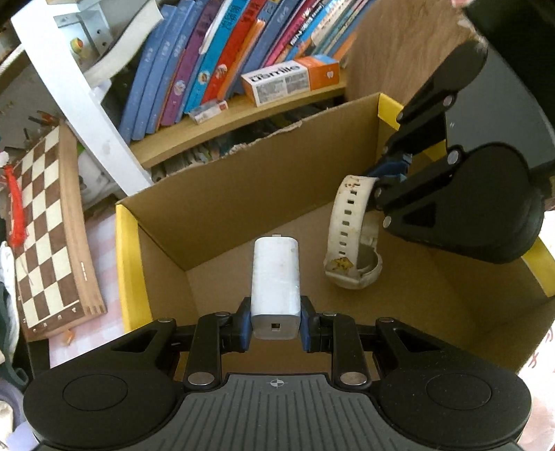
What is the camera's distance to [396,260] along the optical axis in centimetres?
22.7

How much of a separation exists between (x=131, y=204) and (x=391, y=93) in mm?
248

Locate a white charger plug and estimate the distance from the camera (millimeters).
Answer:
[275,278], 129 millimeters

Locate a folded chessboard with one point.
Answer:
[47,228]

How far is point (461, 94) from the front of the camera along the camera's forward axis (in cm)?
9.6

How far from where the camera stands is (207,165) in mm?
181

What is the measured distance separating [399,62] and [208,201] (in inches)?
8.86

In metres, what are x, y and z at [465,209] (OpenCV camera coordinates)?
(0.071, -0.007, 0.080)

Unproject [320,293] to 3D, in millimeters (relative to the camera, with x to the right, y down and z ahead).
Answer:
(38, 61, 226)

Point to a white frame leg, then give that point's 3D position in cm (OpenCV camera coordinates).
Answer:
(79, 100), at (-22.6, -14.8, 20.8)

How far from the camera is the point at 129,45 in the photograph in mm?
220

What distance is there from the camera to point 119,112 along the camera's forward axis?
324 millimetres

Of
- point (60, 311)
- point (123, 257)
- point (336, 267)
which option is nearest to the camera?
point (123, 257)

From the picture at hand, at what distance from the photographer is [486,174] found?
74 mm

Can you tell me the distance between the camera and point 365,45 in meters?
0.226

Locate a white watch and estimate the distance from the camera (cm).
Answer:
[345,236], 15.6 cm

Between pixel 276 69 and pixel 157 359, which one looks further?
pixel 276 69

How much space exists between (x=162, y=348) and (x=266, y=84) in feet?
1.149

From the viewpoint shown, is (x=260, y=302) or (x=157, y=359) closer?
(x=157, y=359)

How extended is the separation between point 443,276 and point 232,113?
340mm

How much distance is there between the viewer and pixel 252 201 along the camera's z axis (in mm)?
227
